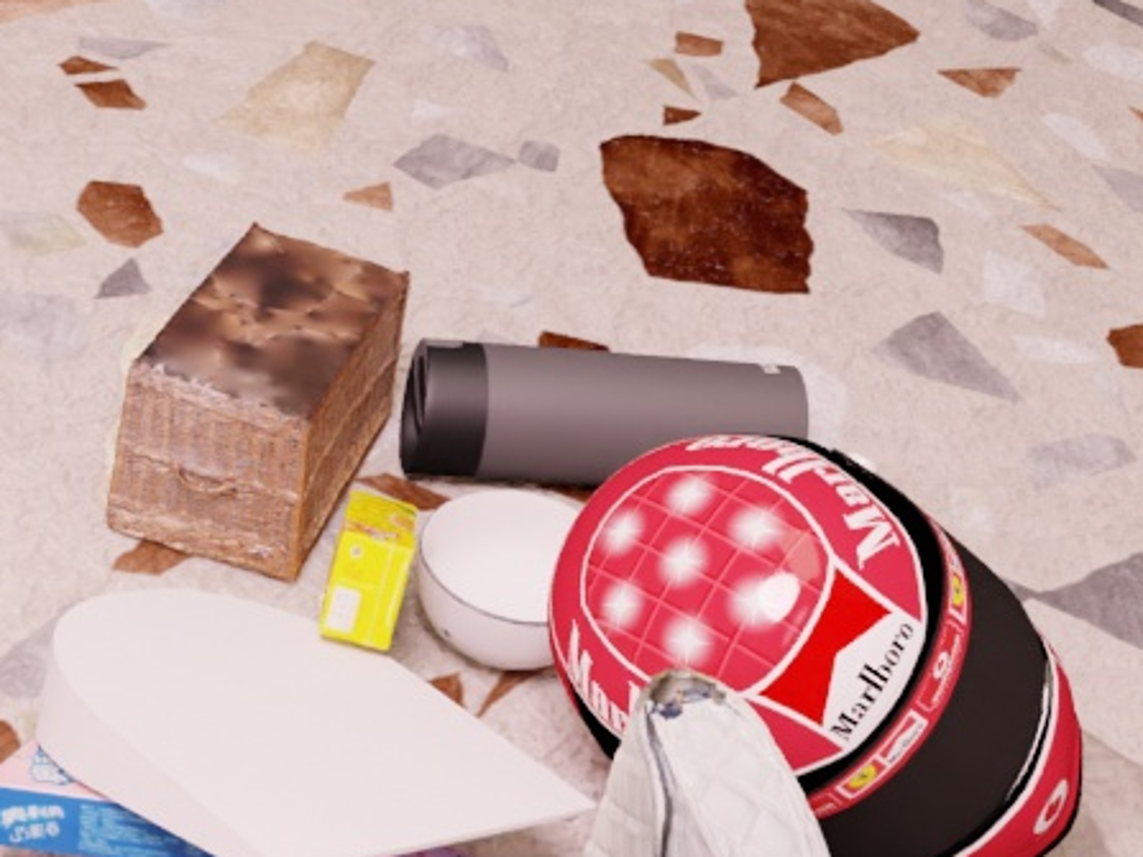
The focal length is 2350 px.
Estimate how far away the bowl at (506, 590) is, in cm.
131.3
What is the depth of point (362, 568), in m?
1.241
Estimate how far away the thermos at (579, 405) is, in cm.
143.7
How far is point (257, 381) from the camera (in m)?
1.302
